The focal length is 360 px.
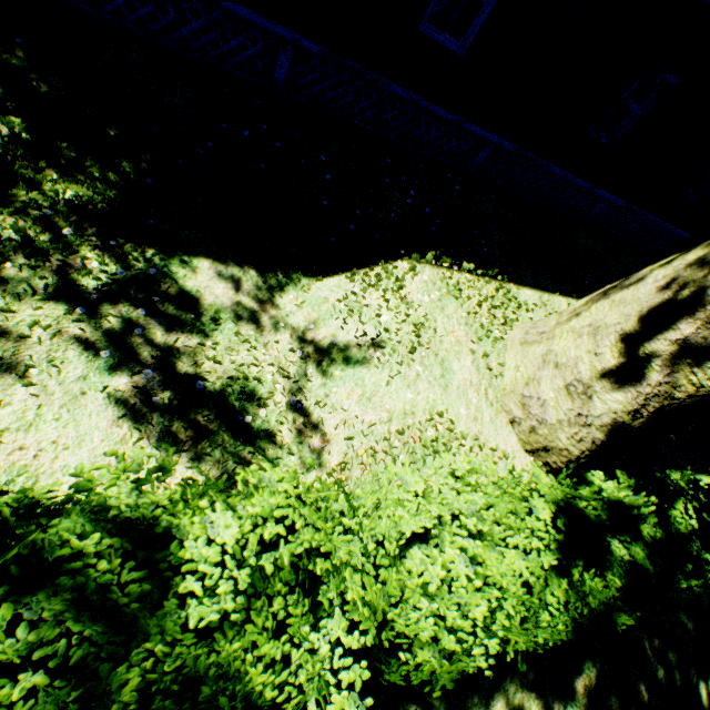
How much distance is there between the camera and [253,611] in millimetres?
1737

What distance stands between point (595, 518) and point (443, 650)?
1.87 meters

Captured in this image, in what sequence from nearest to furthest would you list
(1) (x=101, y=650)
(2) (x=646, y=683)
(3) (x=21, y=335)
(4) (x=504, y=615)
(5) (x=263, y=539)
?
(1) (x=101, y=650), (5) (x=263, y=539), (4) (x=504, y=615), (3) (x=21, y=335), (2) (x=646, y=683)

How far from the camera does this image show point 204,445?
140 inches

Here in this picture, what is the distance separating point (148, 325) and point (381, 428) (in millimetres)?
2814

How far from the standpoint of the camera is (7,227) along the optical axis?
3.58 metres

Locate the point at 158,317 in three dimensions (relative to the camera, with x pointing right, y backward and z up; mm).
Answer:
(-2163, -3900, 408)

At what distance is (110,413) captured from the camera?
3.31 metres

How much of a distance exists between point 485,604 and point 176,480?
108 inches

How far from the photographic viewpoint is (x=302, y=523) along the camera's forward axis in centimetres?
186

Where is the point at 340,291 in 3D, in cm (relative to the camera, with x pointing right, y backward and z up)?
(-21, -499, 90)

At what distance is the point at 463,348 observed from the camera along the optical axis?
17.3 feet

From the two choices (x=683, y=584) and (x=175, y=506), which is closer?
(x=175, y=506)

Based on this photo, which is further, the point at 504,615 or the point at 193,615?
the point at 504,615

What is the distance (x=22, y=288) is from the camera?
11.2 feet

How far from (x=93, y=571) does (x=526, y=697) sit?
468 centimetres

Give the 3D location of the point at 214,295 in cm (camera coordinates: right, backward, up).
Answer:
(-171, -433, 72)

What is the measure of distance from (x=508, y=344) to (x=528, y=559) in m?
3.79

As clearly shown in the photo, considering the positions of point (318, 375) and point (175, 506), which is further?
point (318, 375)

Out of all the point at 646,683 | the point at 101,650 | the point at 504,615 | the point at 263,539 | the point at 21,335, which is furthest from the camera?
the point at 646,683

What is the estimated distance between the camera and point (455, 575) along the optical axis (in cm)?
228

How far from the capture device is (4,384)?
10.0 ft

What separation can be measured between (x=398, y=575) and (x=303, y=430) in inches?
82.3
